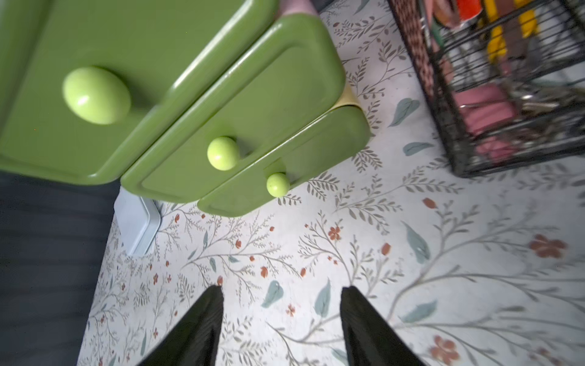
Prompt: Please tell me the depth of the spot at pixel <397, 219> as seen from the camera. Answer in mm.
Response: 181 millimeters.

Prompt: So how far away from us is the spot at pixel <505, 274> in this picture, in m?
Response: 0.136 meters.

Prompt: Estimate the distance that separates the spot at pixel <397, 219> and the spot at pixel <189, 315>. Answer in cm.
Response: 17.2 centimeters.

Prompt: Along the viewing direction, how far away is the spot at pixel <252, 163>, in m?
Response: 0.177 meters.

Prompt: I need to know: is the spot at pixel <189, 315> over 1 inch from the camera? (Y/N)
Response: Y.

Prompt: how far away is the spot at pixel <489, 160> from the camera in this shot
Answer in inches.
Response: 5.9 inches.

